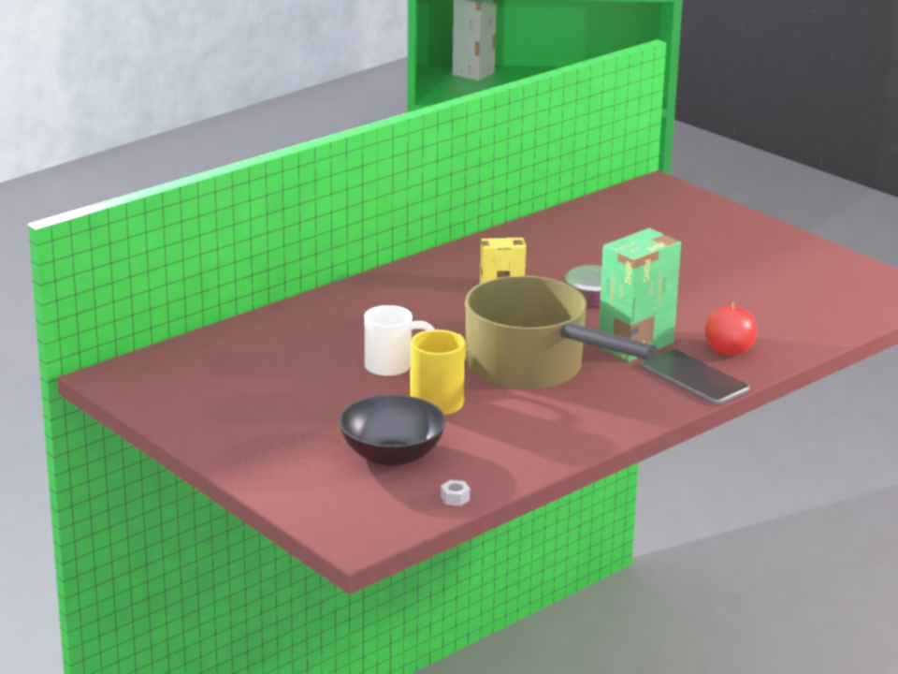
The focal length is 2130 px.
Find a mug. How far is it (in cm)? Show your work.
Position in the image: (389, 339)
Endpoints: (399, 307), (399, 373)
Span in the image = 373 - 307 = 66 px
True span ≈ 9.5 cm
Depth = focal length · true span / span in the image = 2130 · 9.5 / 66 = 306.6 cm
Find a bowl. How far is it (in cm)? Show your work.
Position in the image: (392, 428)
Endpoints: (340, 429), (443, 429)
Span in the image = 443 - 340 = 103 px
True span ≈ 13.5 cm
Depth = focal length · true span / span in the image = 2130 · 13.5 / 103 = 279.2 cm
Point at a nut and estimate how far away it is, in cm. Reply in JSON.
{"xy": [455, 492], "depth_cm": 268.7}
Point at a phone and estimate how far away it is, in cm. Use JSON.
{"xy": [695, 376], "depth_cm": 299.5}
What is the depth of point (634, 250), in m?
3.00
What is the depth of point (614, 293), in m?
3.03
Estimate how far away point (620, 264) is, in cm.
300.1
